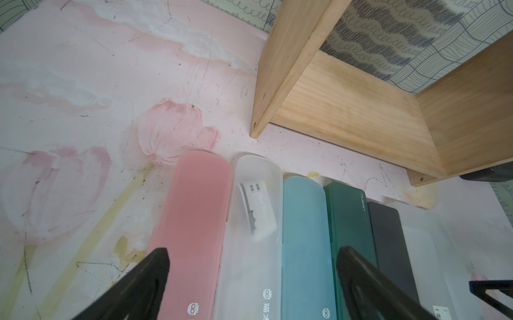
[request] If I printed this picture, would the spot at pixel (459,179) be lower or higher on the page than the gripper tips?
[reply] The spot at pixel (459,179) is higher in the picture.
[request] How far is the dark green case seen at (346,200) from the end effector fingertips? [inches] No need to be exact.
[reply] 10 inches from the fingertips.
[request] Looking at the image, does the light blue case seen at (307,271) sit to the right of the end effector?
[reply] yep
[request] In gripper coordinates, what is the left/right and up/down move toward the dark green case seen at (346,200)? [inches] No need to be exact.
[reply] To line the gripper up with the dark green case seen at (346,200) in its own frame, it should move 6 inches to the right and 4 inches down.
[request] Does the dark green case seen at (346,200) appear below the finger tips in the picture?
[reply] Nope.
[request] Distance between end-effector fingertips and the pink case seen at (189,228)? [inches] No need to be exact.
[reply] About 5 inches straight-line.
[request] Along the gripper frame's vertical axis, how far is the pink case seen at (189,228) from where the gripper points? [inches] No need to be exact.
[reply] The up/down offset of the pink case seen at (189,228) from the tool axis, in the tool frame, is 3 inches down.
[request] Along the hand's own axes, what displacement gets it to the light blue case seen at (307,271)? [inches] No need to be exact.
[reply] It's 3 inches to the right, 6 inches down and 3 inches forward.
